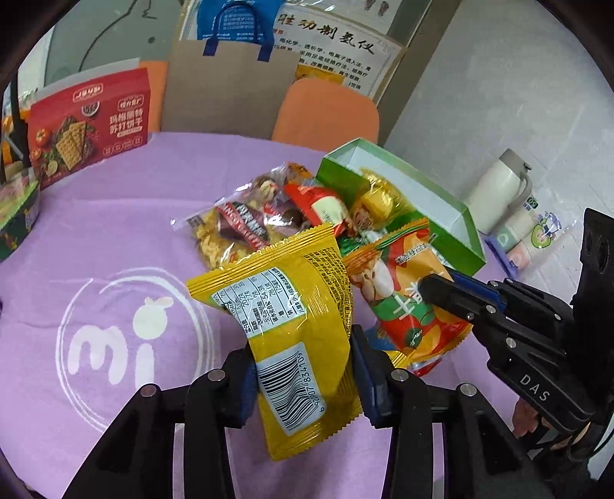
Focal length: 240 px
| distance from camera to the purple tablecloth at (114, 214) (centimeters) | 19.5 |
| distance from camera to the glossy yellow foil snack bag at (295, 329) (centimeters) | 9.6 |
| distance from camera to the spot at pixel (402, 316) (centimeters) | 14.3 |
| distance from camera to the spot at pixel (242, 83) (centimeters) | 53.5 |
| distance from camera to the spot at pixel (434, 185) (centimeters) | 38.7 |
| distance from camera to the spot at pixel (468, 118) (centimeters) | 56.2 |
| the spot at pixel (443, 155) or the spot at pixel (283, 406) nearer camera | spot at pixel (283, 406) |
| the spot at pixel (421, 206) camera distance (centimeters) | 42.1 |
